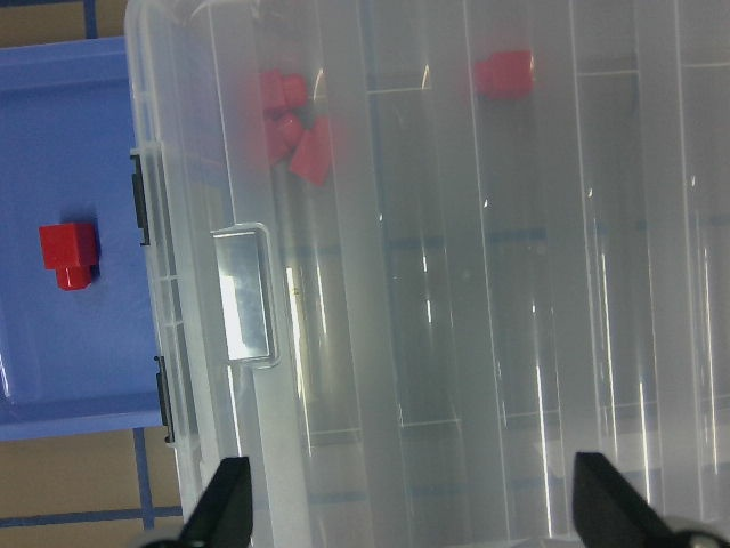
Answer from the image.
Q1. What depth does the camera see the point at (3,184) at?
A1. 0.480 m

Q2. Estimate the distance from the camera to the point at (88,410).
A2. 0.493 m

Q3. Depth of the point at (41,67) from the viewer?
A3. 0.465 m

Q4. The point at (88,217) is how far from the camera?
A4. 0.487 m

